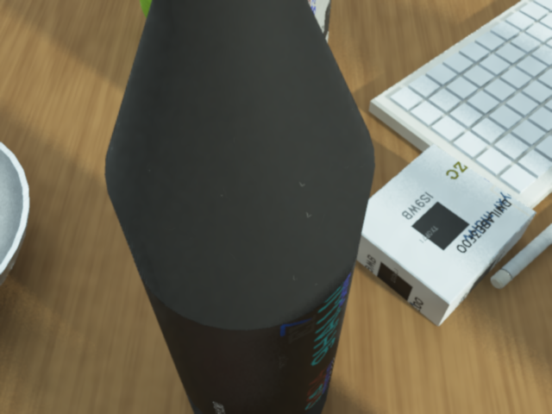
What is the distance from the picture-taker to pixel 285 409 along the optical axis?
247 mm

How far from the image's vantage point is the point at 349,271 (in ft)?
0.610

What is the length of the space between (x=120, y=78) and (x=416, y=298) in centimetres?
27.8

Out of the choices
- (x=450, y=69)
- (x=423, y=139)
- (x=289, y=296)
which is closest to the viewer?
(x=289, y=296)

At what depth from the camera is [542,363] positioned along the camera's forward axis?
1.062 feet

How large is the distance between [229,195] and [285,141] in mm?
18

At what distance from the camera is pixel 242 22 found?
113 millimetres

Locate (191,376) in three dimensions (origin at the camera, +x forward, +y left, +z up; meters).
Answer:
(0.228, 0.032, -0.065)

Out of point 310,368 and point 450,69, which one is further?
point 450,69

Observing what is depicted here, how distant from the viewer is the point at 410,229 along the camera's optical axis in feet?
1.113

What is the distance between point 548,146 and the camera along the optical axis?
0.392 meters

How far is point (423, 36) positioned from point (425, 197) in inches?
7.49

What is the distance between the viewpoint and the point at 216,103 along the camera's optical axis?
123 mm

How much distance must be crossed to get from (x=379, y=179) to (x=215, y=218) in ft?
0.898

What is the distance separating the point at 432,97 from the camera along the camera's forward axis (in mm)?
419

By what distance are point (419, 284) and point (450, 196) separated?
0.062 metres

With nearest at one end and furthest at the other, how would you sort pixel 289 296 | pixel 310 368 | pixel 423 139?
pixel 289 296 → pixel 310 368 → pixel 423 139

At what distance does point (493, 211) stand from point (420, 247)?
2.05 inches

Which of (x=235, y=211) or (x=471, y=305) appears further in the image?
(x=471, y=305)

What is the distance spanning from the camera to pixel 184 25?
116 millimetres

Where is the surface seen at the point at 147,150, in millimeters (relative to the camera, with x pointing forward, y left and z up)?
(137, 30, 13)

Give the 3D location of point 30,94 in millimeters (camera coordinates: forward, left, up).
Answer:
(446, 185, 85)
